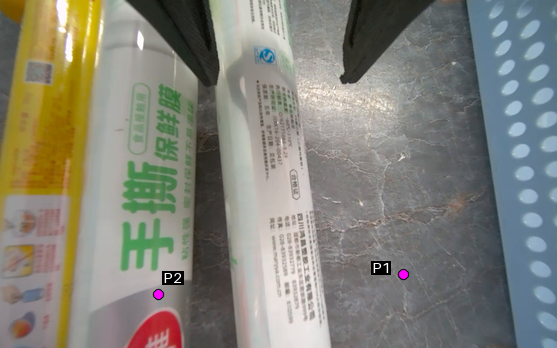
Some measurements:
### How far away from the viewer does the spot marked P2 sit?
about 8.9 centimeters

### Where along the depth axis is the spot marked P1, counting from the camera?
about 14.1 centimeters

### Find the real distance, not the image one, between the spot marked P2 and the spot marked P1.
about 15.4 centimeters

